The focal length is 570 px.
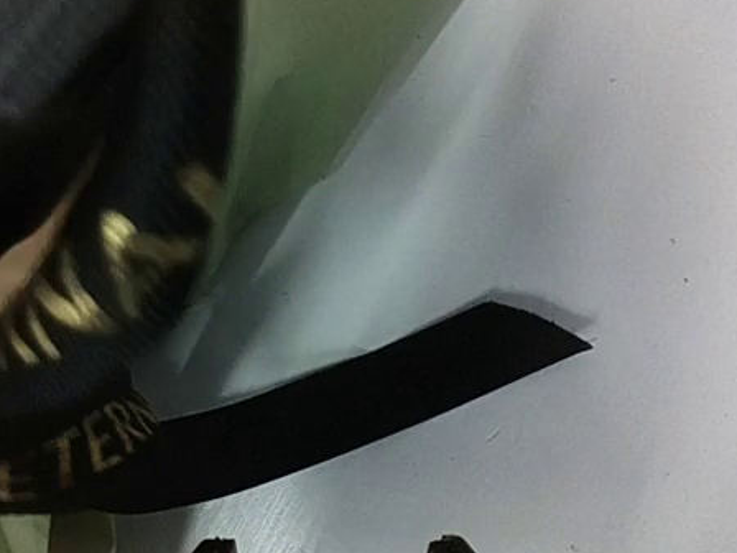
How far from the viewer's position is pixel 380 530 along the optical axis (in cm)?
15.8

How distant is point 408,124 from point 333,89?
0.091 ft

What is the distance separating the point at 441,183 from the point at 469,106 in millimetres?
30

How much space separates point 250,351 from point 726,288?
156mm

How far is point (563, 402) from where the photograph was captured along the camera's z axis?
0.528 ft

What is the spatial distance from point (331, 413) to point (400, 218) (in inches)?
2.50

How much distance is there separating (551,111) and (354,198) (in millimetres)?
73

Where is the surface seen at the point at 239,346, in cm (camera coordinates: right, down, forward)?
(-4.0, 2.2, 17.3)

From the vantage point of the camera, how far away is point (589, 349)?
163 millimetres

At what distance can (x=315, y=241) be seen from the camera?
177 millimetres

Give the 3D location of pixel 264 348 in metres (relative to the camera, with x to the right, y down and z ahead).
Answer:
(-0.032, 0.022, 0.172)

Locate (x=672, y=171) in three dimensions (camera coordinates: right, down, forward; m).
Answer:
(0.103, -0.035, 0.172)

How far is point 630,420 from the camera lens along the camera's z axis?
0.158 meters

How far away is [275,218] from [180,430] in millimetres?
75

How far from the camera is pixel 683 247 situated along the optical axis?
16.7cm

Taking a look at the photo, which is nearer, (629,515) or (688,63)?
(629,515)

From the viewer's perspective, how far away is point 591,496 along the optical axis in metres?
0.154

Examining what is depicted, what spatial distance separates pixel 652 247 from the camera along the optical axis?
16.8cm

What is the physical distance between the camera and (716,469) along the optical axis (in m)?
0.152
